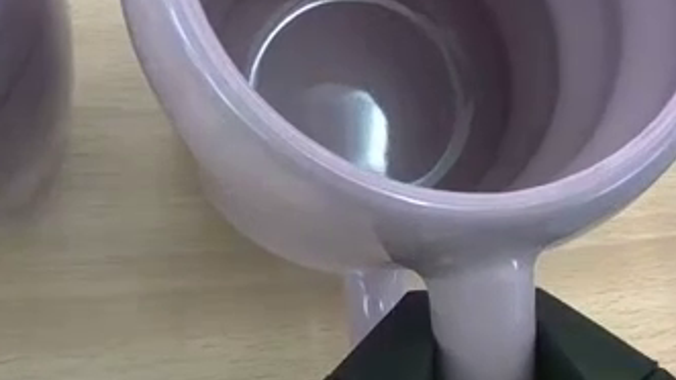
- Distance of the spot at pixel (133,315) from the lens? Round it. Spell it out.
- Seventeen centimetres
- The spot at pixel (374,45) is how far from the camera? Round it. Spell it out.
- Fifteen centimetres
- Looking at this photo, what's the depth of the spot at pixel (540,66)? Round it. Spell it out.
- Thirteen centimetres
